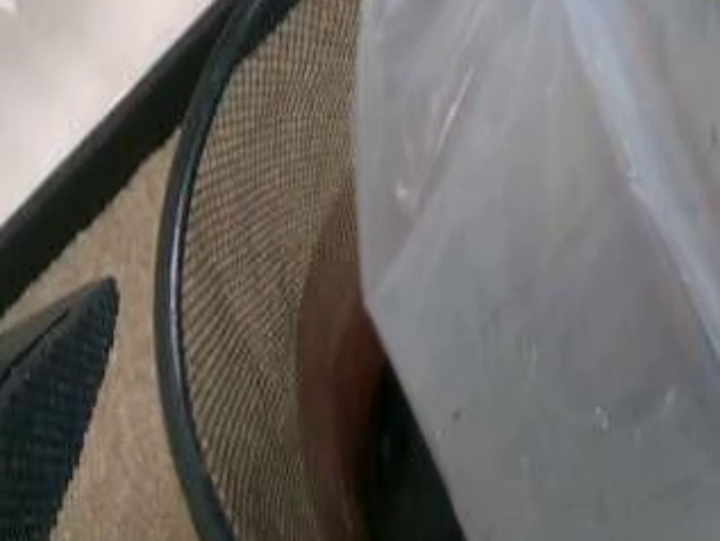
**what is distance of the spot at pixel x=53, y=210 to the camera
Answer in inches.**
Its depth is about 21.0 in.

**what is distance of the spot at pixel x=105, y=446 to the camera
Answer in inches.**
Its depth is about 20.0 in.

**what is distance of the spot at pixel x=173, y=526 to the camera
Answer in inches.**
Its depth is about 19.0 in.

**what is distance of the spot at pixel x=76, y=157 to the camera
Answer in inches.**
Its depth is about 20.7 in.

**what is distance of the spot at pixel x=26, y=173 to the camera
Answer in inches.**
Its depth is about 19.9 in.

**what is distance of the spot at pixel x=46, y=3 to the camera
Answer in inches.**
Its depth is about 17.7 in.

